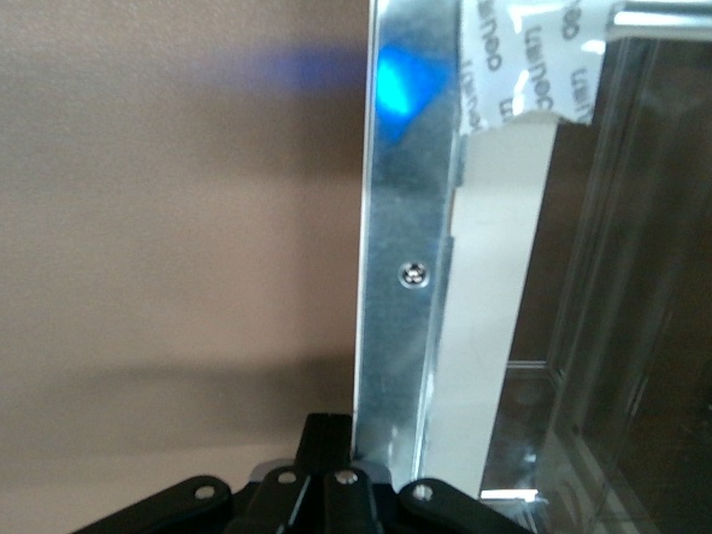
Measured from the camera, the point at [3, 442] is 16.2 centimeters away.
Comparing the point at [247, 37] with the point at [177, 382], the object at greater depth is the point at [177, 382].
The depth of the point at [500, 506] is 20.0 centimeters.
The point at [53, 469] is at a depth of 16.9 centimeters.
